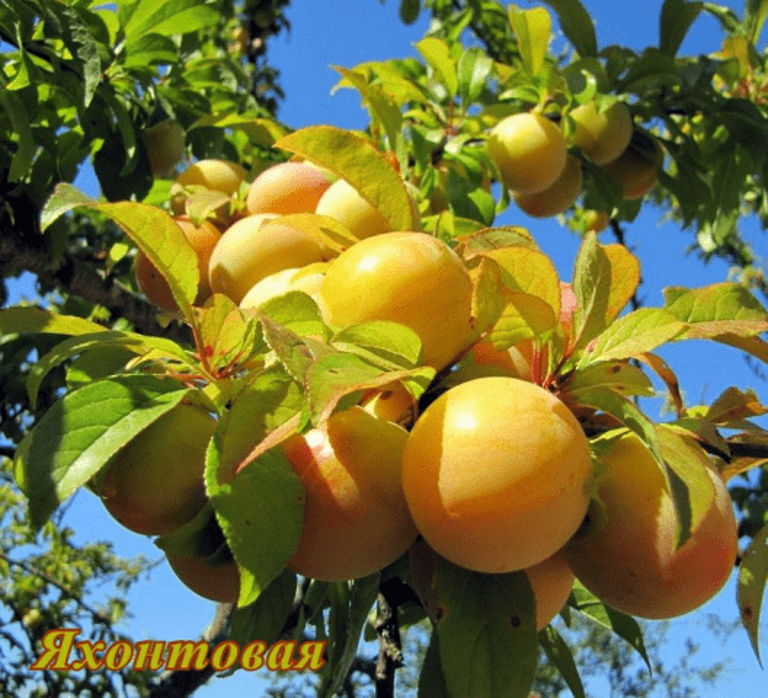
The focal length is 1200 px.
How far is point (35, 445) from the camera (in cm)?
23.6
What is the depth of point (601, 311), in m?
0.28
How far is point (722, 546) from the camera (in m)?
0.25
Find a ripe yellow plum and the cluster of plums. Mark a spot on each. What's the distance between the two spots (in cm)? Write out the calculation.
Ripe yellow plum: pixel (496, 474), depth ≈ 23.2 cm
Cluster of plums: pixel (451, 448), depth ≈ 23.3 cm
Difference across the image ≈ 1.0 cm
Depth difference = 23.3 - 23.2 = 0.1 cm
Total distance = √(difference across the image² + depth difference²) = √(1.0² + 0.1²) = 1.0 cm
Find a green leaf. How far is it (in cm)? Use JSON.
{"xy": [86, 436], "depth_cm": 23.8}
